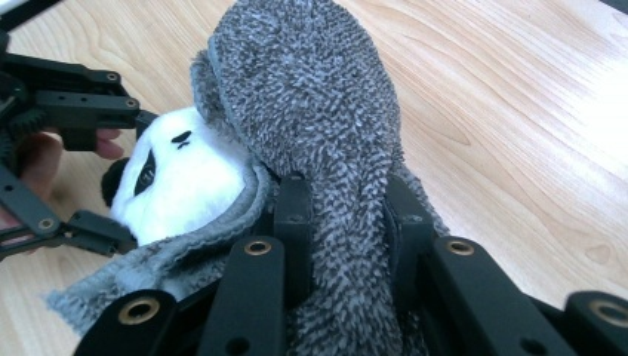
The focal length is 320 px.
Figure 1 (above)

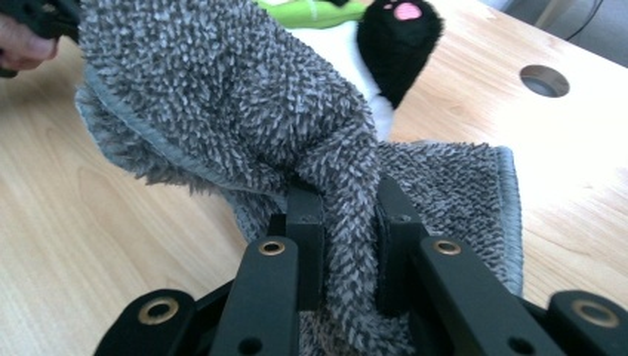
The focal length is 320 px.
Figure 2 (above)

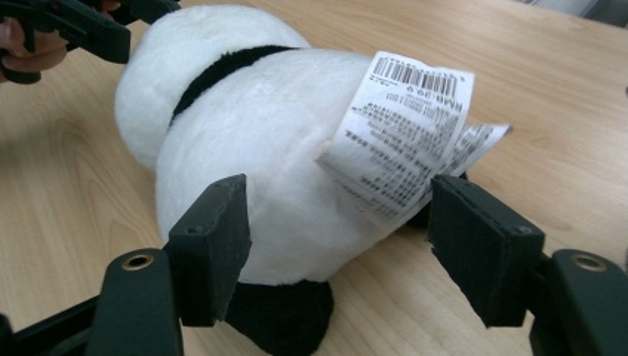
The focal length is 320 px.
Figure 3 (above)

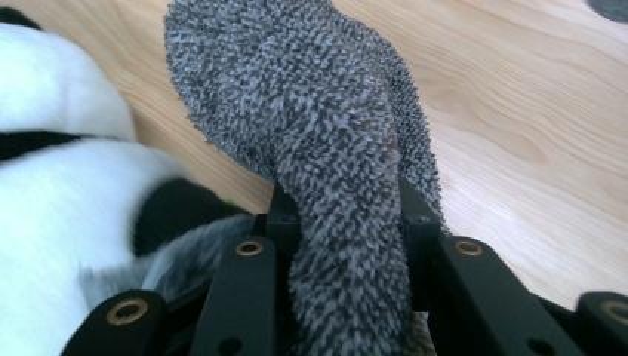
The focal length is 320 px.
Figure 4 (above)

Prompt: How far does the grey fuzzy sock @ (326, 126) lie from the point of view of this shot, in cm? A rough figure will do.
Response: 8 centimeters

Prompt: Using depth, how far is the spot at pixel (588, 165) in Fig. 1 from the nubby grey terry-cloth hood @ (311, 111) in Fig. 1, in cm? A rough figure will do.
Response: 23 centimeters

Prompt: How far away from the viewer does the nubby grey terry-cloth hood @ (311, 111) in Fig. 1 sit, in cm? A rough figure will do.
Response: 10 centimeters

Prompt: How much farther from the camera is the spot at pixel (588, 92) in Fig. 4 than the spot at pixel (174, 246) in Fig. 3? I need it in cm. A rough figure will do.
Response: 10 centimeters

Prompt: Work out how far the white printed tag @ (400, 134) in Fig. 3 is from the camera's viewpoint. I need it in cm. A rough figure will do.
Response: 12 centimeters

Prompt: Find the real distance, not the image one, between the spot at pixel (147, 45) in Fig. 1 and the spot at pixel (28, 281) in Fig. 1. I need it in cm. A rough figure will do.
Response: 22 centimeters

